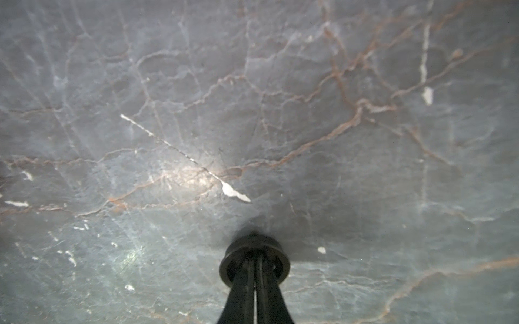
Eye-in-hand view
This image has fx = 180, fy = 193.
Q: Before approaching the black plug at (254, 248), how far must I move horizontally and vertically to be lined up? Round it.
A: It needs 0 centimetres to the left and 1 centimetre up.
